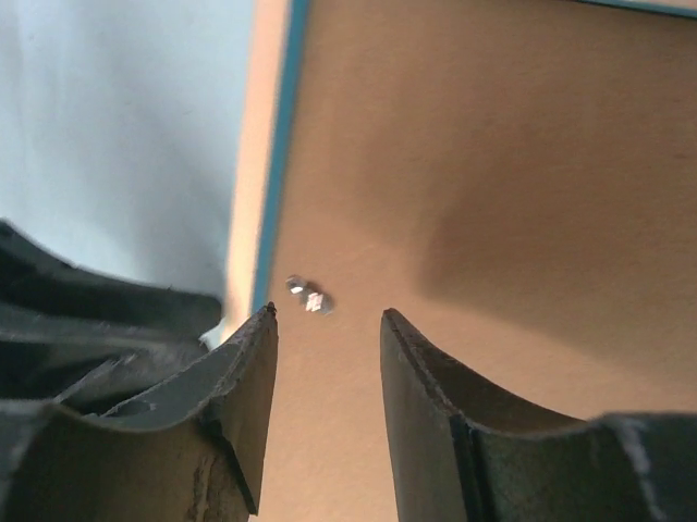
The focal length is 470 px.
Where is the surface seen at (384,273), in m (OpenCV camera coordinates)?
(0.012, 0.004, 0.164)

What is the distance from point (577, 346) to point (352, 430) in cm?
10.1

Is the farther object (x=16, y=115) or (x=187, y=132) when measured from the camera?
(x=16, y=115)

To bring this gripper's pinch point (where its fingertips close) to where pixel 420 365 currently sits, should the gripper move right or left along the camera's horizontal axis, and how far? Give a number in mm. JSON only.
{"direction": "right", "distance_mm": 21}

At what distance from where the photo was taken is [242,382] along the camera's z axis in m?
0.086

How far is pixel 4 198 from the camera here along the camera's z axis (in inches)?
13.89

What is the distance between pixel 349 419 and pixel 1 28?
1.022 ft

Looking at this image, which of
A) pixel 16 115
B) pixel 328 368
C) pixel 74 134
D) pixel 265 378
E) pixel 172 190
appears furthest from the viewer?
pixel 16 115

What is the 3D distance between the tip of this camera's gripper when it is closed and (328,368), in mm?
54

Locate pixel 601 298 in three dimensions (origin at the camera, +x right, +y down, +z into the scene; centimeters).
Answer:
(6.7, 1.0, 12.6)

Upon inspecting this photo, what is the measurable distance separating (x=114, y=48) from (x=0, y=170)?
0.636 feet

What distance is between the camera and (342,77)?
0.151 m

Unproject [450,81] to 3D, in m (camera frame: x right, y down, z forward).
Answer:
(0.028, -0.050, 0.131)

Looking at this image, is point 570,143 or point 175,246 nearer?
point 570,143

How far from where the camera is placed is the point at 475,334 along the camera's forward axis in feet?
0.495

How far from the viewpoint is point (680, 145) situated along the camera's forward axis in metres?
0.107

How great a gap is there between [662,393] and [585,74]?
3.34 inches

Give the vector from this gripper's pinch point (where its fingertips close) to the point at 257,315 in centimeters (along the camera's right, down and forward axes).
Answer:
(-1.9, -0.1, -1.6)

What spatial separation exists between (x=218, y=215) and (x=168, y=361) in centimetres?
6.9

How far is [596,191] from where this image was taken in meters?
0.119

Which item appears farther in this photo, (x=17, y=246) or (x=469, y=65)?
(x=17, y=246)

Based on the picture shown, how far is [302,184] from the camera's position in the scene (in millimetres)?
174

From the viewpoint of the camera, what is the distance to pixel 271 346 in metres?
0.127

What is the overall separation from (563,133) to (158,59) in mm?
176

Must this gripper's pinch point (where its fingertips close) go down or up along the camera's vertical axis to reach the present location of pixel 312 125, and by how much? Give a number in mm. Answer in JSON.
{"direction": "up", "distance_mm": 64}

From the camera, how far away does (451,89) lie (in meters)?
0.132

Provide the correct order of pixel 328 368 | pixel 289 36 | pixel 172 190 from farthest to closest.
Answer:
pixel 172 190, pixel 328 368, pixel 289 36
